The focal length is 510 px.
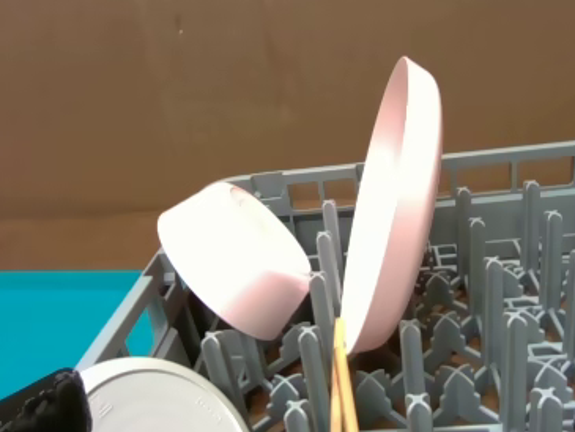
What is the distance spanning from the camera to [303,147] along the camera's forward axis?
628 mm

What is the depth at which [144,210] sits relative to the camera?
72.4 cm

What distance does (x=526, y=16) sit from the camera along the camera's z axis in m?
0.507

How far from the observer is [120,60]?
0.632 meters

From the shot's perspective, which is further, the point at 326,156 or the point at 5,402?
the point at 326,156

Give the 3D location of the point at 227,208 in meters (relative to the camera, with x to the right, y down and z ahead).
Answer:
(-0.039, -0.005, 0.347)

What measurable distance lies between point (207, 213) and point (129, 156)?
0.392 m

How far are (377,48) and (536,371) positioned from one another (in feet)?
1.255

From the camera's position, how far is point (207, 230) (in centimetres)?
33.1

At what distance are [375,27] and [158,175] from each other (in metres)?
0.341

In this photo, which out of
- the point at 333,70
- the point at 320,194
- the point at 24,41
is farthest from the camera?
the point at 24,41

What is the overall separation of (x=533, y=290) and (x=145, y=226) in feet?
1.554

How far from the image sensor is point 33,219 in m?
0.766

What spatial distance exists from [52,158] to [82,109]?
0.096 metres

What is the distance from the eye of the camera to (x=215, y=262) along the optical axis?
319mm

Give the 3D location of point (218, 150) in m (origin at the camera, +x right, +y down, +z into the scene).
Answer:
(-0.086, -0.083, 0.657)

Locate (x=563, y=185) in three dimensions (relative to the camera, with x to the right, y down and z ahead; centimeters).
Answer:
(24.4, -2.7, 43.2)

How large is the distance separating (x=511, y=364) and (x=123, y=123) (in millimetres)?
561

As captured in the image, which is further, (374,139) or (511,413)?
(374,139)

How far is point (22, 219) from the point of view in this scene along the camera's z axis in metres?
0.774

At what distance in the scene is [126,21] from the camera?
60.8cm

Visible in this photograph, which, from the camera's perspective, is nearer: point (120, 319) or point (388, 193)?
point (120, 319)

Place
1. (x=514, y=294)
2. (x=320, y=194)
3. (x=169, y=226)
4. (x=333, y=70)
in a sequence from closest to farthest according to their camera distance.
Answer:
1. (x=169, y=226)
2. (x=514, y=294)
3. (x=320, y=194)
4. (x=333, y=70)
